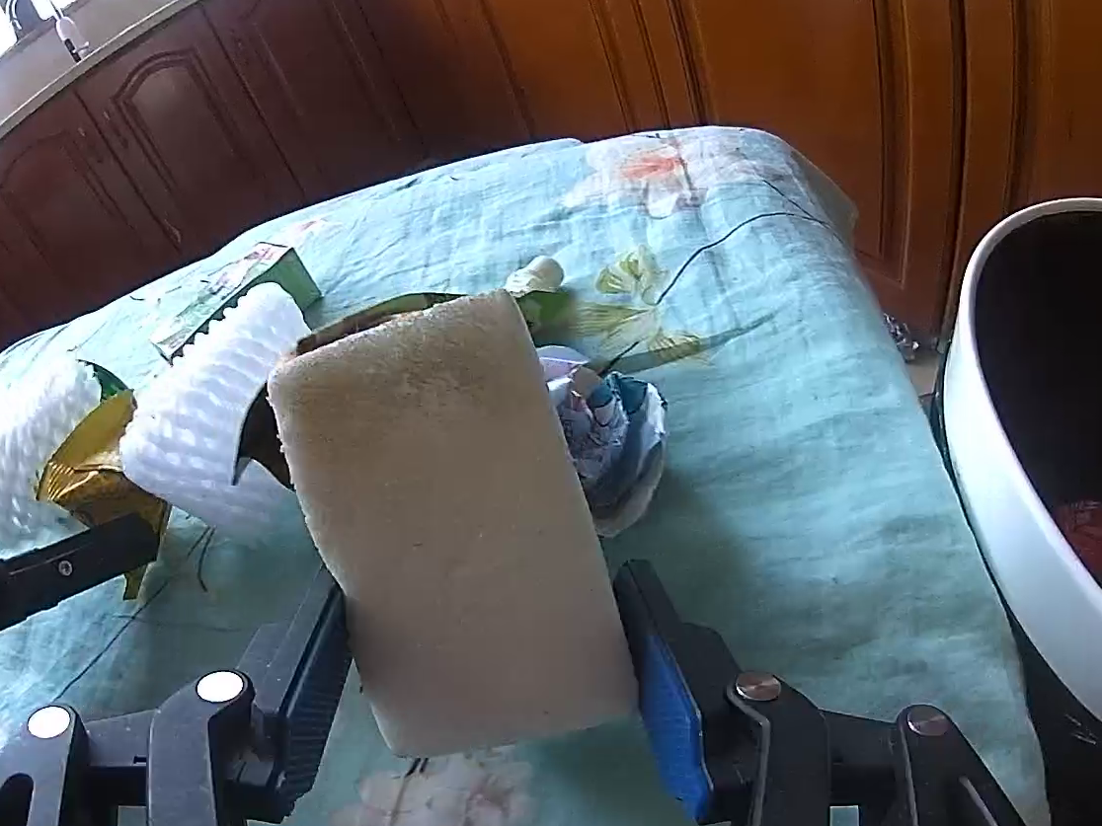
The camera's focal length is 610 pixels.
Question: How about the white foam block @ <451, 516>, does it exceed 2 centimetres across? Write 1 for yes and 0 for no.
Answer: 1

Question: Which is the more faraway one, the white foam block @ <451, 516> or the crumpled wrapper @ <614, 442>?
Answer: crumpled wrapper

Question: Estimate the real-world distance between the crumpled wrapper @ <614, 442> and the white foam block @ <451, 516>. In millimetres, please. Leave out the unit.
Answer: 66

